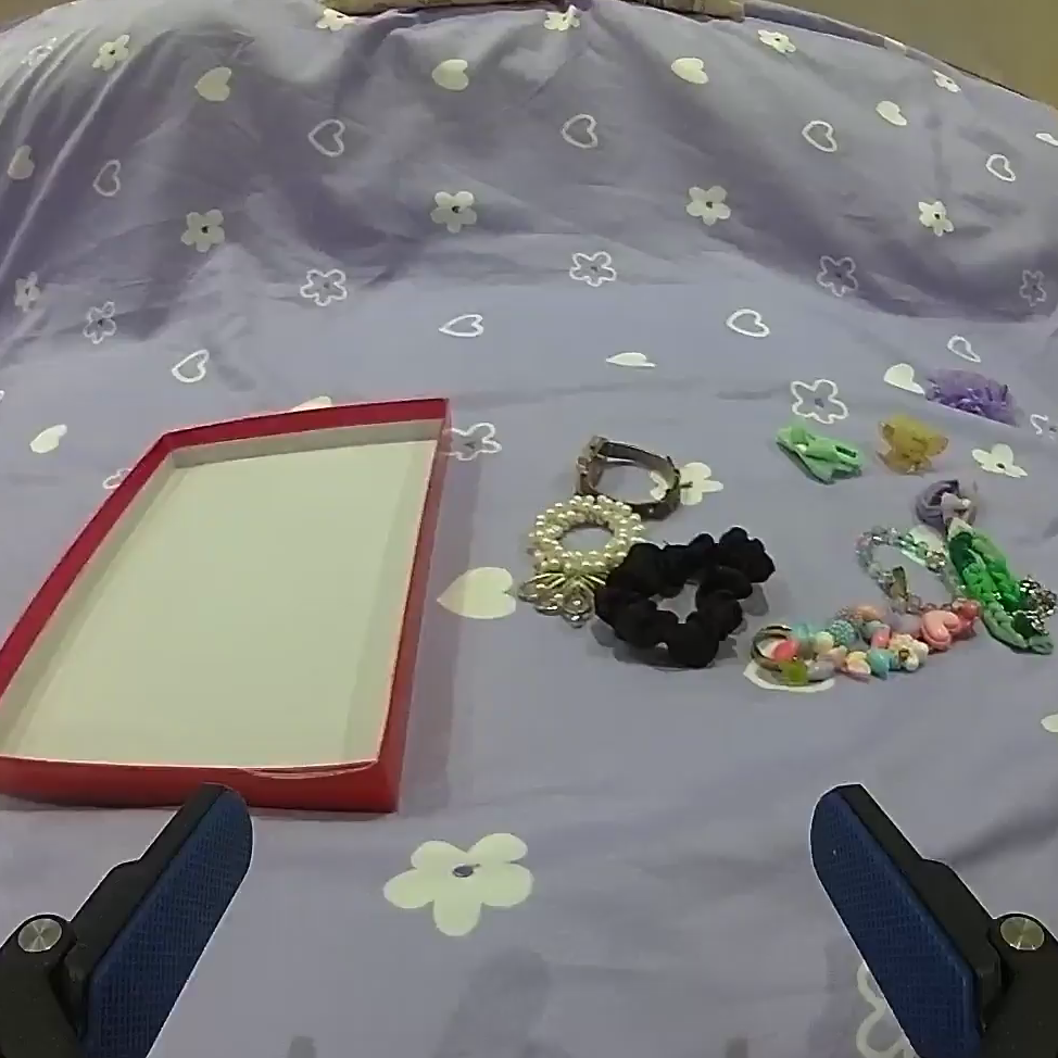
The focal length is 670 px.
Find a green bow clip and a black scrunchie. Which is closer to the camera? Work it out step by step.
Green bow clip: pixel (831, 461), depth ≈ 36.8 cm
Black scrunchie: pixel (728, 568), depth ≈ 27.9 cm
Comparison: 27.9 < 36.8
Closer: black scrunchie
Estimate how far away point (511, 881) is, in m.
0.178
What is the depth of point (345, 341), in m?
0.518
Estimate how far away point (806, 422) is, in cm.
42.1
